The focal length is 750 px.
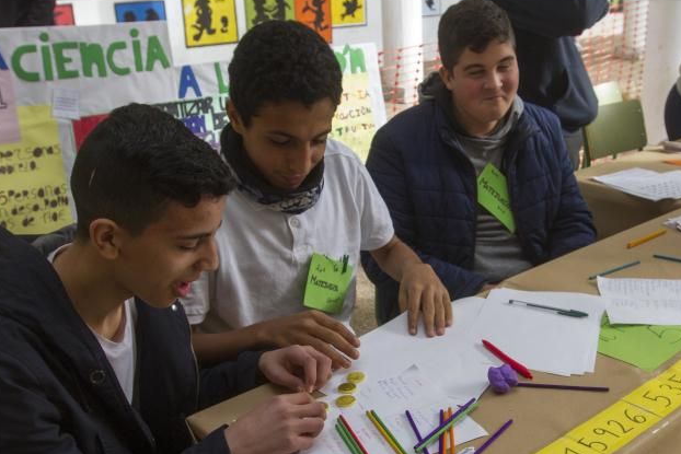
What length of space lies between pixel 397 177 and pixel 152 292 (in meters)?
0.94

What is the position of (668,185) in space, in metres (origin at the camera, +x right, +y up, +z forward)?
(0.97, 0.13, 2.16)

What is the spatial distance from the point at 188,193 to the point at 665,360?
0.79m

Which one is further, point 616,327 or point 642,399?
point 616,327

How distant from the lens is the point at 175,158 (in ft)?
3.19

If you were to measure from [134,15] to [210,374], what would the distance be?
506 centimetres

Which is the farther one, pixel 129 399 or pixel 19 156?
pixel 19 156

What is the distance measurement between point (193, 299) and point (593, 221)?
4.38 feet

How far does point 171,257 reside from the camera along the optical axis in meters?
1.01

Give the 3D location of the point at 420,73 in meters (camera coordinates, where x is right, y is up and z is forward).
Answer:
(0.69, 1.30, 6.45)

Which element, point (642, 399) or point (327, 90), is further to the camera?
point (327, 90)

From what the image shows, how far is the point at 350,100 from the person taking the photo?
3.59 meters

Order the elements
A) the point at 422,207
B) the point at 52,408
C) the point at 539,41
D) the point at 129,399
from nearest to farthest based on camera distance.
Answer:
the point at 52,408
the point at 129,399
the point at 422,207
the point at 539,41

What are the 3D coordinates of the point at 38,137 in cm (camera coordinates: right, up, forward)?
(-97, 29, 257)

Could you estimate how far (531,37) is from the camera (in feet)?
7.87

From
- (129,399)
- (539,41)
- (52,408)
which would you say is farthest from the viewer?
(539,41)

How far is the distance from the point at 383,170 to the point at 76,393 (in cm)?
103

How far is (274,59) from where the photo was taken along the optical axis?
51.1 inches

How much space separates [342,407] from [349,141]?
254cm

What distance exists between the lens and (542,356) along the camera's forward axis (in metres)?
1.21

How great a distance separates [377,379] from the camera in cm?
118

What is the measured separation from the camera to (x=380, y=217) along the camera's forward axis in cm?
164

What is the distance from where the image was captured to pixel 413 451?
0.99 metres
